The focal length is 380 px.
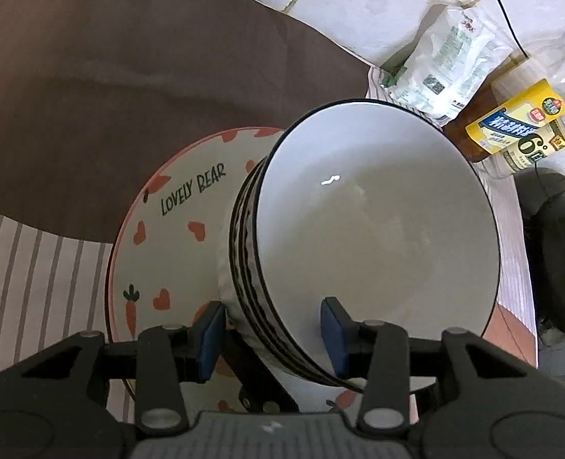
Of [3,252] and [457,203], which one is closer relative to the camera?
[3,252]

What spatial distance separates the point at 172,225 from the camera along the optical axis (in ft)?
0.548

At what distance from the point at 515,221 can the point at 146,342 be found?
565mm

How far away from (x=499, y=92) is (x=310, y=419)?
1.475ft

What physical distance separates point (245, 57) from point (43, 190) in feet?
0.613

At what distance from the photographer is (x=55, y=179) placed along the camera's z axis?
165 millimetres

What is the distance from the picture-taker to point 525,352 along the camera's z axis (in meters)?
0.404

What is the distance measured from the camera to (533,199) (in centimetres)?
60.6

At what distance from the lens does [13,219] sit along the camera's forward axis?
0.146 m

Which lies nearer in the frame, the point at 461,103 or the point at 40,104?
the point at 40,104

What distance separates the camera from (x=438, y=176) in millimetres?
175

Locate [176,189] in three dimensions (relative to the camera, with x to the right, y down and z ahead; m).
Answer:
(-0.049, -0.018, 0.172)

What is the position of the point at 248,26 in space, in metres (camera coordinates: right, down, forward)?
(-0.028, -0.173, 0.295)

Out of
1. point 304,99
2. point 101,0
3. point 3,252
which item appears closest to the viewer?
point 3,252

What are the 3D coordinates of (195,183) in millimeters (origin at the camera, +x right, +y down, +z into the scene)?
(-41, -22, 178)

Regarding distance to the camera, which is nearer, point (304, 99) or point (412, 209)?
point (412, 209)

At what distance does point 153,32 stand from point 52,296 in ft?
0.621

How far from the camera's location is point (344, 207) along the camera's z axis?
0.184 m

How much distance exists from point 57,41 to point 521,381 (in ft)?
0.883

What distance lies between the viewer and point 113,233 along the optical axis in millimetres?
174

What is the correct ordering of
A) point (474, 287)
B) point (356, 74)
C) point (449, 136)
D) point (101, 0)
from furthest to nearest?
point (449, 136) > point (356, 74) > point (101, 0) > point (474, 287)

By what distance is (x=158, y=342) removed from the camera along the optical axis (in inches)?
3.55

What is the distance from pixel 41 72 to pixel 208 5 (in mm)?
160
